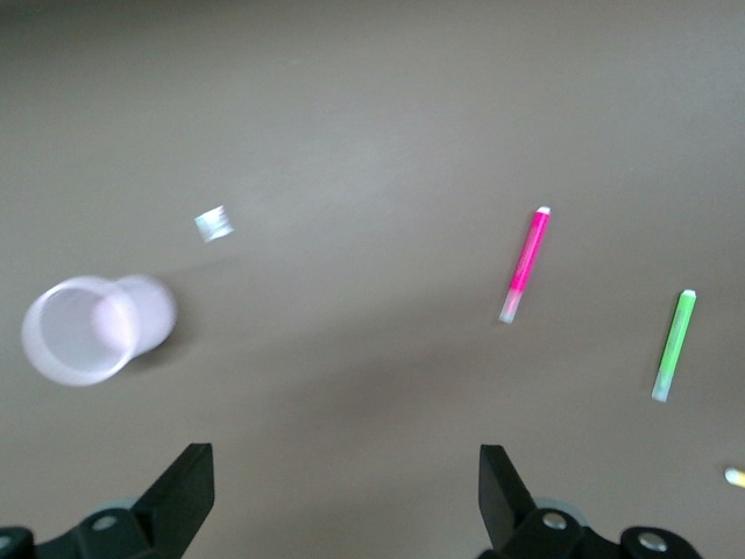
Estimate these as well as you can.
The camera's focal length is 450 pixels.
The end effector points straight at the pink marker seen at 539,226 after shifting 189mm to the right and 97mm up.
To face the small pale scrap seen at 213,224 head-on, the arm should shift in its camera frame up.
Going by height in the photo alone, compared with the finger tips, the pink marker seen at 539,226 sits higher.
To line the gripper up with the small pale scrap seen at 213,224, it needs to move 164mm to the left.
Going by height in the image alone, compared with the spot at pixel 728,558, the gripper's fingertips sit higher.
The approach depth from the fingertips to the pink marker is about 341mm.
